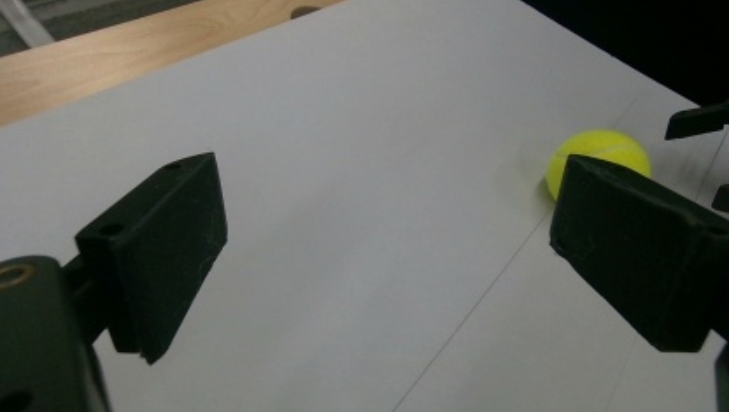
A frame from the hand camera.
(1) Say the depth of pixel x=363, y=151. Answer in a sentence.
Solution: In this image, the depth of pixel x=363, y=151 is roughly 11.7in.
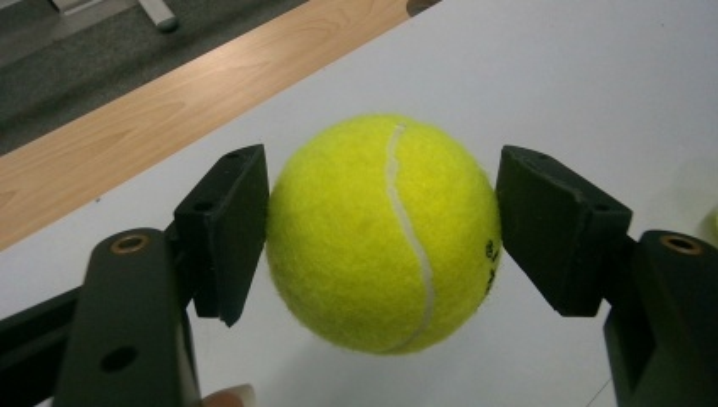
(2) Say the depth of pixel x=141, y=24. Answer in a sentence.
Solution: In this image, the depth of pixel x=141, y=24 is roughly 50.5in.
